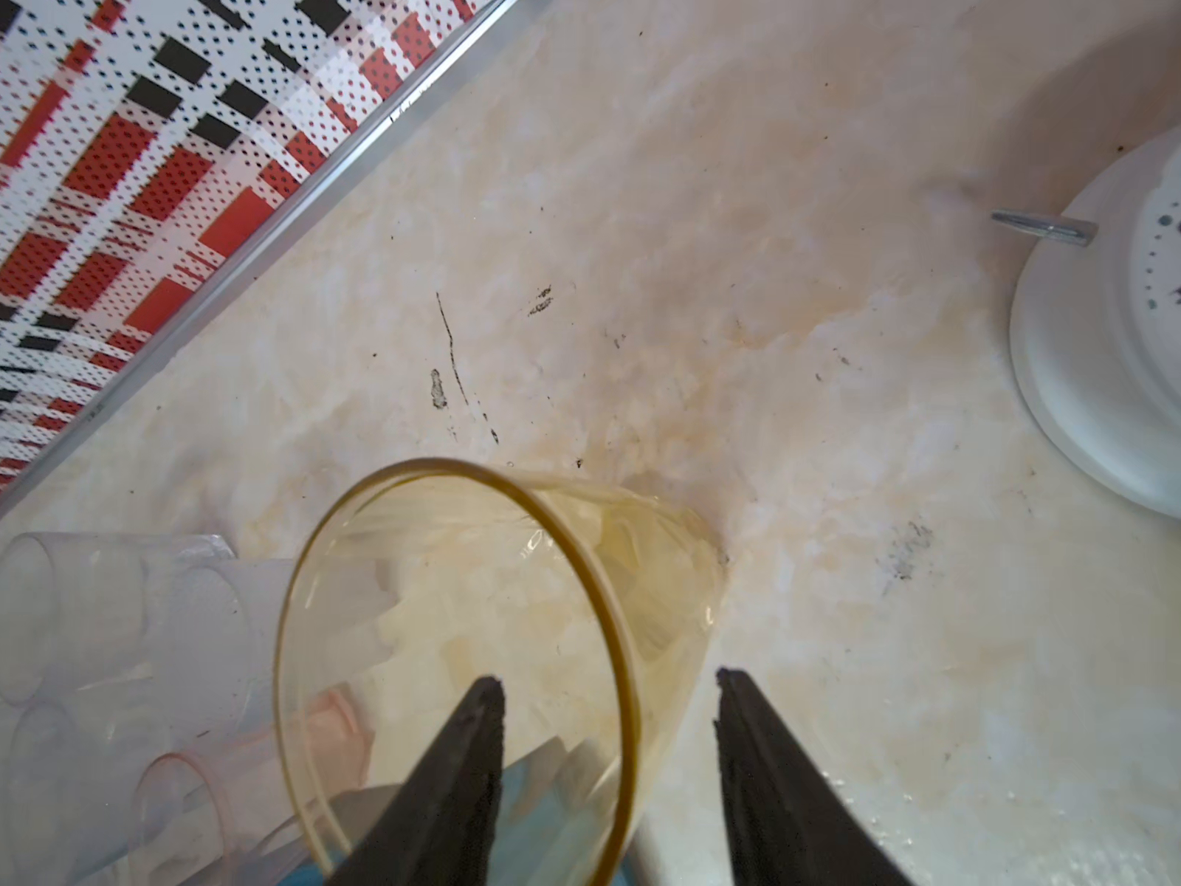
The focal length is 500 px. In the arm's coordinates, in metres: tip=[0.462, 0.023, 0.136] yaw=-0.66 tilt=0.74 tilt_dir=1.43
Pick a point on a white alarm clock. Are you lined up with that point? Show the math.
White alarm clock: pixel (1158, 324)
Spot straight below the gripper: (730, 614)
Offset right in the picture ≈ 0.119 m
Offset up in the picture ≈ 0.083 m
Picture right, in the arm's axes = (cos(yaw), sin(yaw)) = (cos(-0.66), sin(-0.66)) = (0.790, -0.613)
Picture up, in the arm's axes = (-sin(yaw), cos(yaw)) = (0.613, 0.790)
Move = offset right × picture right + offset up × picture up = 0.119 × (0.790, -0.613) + 0.083 × (0.613, 0.790) = (0.145, -0.007) m
Target = tip + move = (0.462, 0.023) + (0.145, -0.007) = (0.607, 0.016) m
Distance to move = √(0.145² + (-0.007)²) = 0.145 m
Lined up (within 0.02 m)? 0.145 ≥ 0.02, so no
